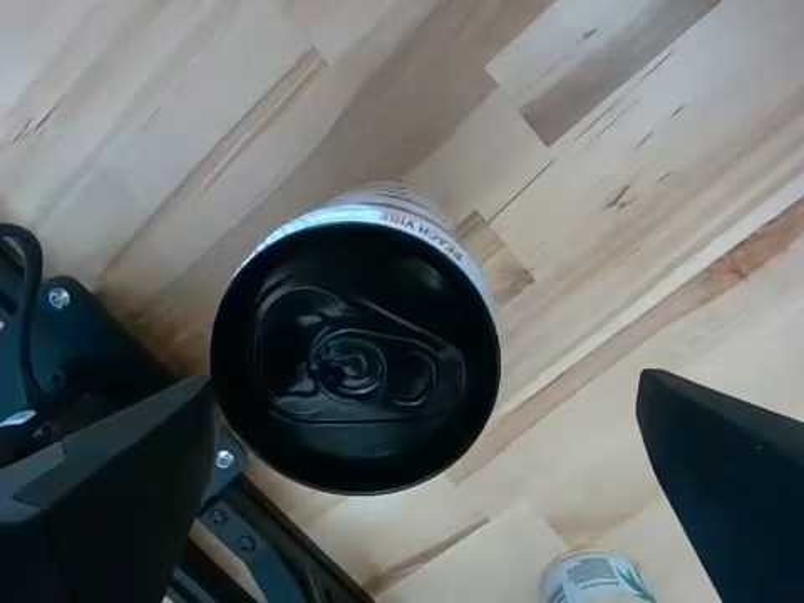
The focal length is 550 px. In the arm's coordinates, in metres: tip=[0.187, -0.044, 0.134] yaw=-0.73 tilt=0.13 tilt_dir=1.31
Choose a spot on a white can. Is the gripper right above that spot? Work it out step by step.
White can: pixel (593, 577)
Spot straight below the gripper: (428, 400)
Error right in the picture ≈ 0.089 m
Error up in the picture ≈ -0.152 m
Picture right, in the arm's axes = (cos(yaw), sin(yaw)) = (cos(-0.73), sin(-0.73)) = (0.745, -0.667)
Picture up, in the arm's axes = (-sin(yaw), cos(yaw)) = (0.667, 0.745)
Move = error right × picture right + error up × picture up = 0.089 × (0.745, -0.667) + (-0.152) × (0.667, 0.745) = (-0.035, -0.173) m
New position = tip + move = (0.187, -0.044) + (-0.035, -0.173) = (0.152, -0.217) m
Distance to move = √((-0.035)² + (-0.173)²) = 0.177 m
Lined up (within 0.02 m)? 0.177 ≥ 0.02, so no
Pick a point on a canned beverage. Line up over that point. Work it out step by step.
Canned beverage: pixel (354, 335)
Spot straight below the gripper: (428, 400)
Error right in the picture ≈ -0.015 m
Error up in the picture ≈ 0.015 m
Picture right, in the arm's axes = (cos(yaw), sin(yaw)) = (cos(-0.73), sin(-0.73)) = (0.745, -0.667)
Picture up, in the arm's axes = (-sin(yaw), cos(yaw)) = (0.667, 0.745)
Move = error right × picture right + error up × picture up = -0.015 × (0.745, -0.667) + 0.015 × (0.667, 0.745) = (-0.001, 0.021) m
New position = tip + move = (0.187, -0.044) + (-0.001, 0.021) = (0.186, -0.023) m
Distance to move = √((-0.001)² + 0.021²) = 0.021 m
Already lined up (within 0.02 m)? 0.021 ≥ 0.02, so no
